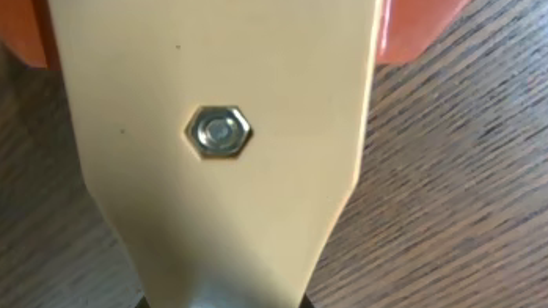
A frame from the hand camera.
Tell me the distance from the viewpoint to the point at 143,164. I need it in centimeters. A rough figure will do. 6
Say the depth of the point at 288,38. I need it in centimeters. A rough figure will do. 5
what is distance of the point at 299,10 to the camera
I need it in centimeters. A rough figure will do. 5
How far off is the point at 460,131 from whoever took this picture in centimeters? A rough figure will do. 8
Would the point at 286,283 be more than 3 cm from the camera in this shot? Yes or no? yes
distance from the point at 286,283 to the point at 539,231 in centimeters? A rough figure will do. 5
